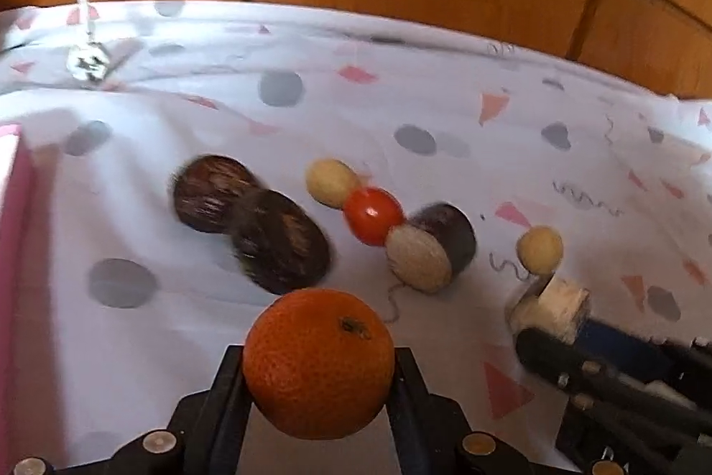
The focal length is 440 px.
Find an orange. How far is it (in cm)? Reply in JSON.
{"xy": [318, 351], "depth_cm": 9.7}
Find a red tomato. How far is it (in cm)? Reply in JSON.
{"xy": [374, 212], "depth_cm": 20.7}
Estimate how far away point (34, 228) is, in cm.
18.5
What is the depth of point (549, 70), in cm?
43.2
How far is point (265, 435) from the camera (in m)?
0.140
